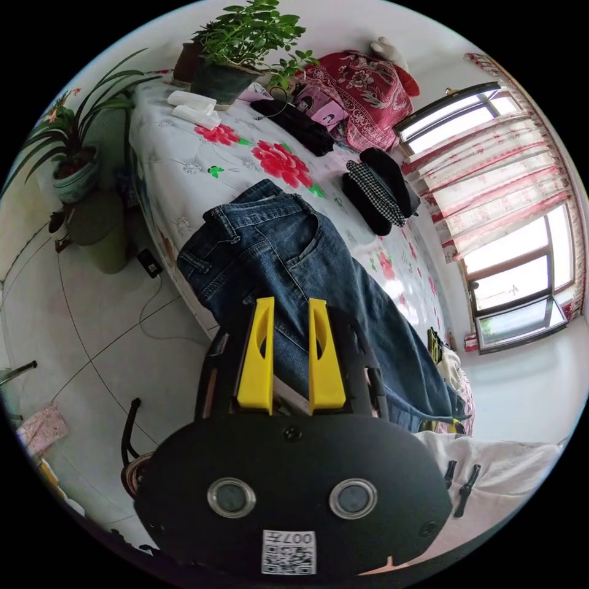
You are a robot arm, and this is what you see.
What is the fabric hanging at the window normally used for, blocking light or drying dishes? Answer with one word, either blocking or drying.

Blocking

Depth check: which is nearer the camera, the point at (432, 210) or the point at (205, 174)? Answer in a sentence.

The point at (432, 210) and the point at (205, 174) differ in depth, and the closer of them is the point at (205, 174).

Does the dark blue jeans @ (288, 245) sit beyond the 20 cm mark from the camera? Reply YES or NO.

YES

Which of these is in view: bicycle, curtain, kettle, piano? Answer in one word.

Curtain

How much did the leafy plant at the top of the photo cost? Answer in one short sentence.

I can't tell what the plant cost from the photo.

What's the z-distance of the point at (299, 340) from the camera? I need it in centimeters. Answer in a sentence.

From the viewpoint of this photo, the point at (299, 340) is 27.9 cm away.

